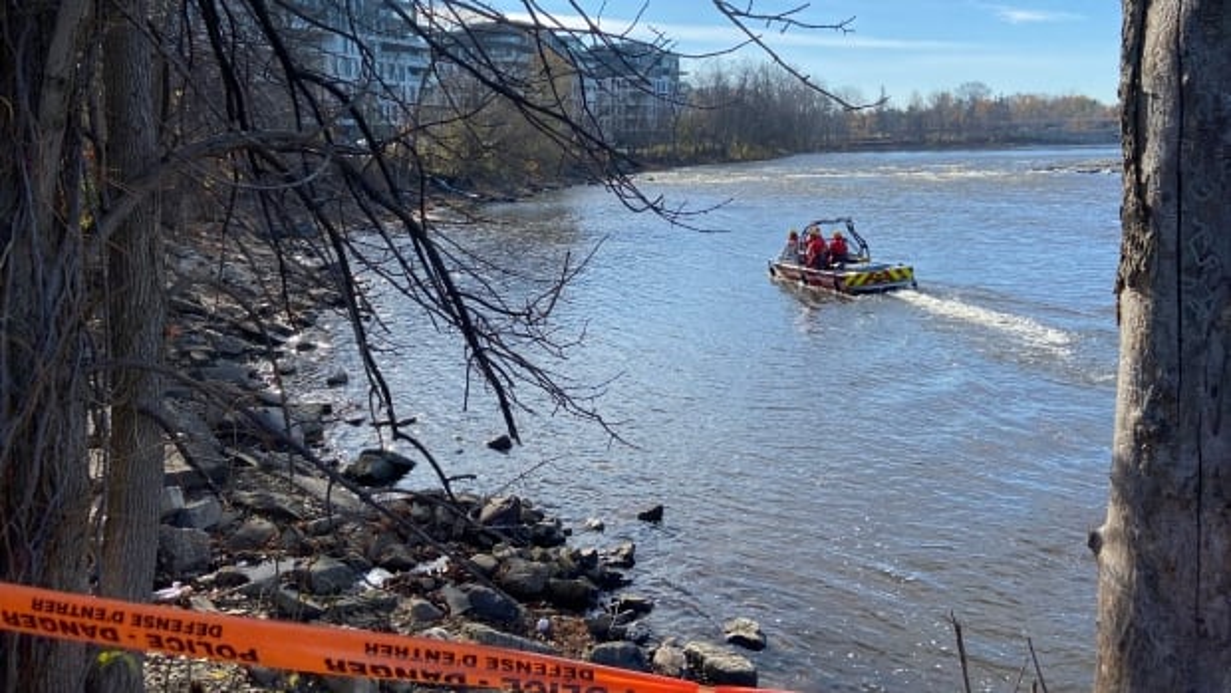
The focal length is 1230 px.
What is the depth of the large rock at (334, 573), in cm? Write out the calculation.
Edges: (306, 576), (356, 576)
Physical size ≈ 36.4 cm
Size in the image = 356 − 306 = 50 px
Depth = focal length × physical size ÷ size in the image = 1230 × 36.4 ÷ 50 = 895.4 cm
